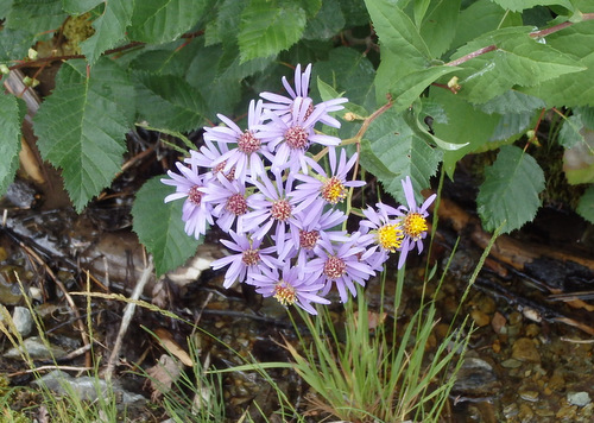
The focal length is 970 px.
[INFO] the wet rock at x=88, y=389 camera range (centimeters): 52.6
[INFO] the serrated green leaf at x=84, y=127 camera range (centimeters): 45.5
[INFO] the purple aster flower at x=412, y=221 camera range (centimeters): 40.3
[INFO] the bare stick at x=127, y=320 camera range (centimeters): 54.0
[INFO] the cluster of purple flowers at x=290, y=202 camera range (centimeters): 37.8
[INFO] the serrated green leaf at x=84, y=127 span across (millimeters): 44
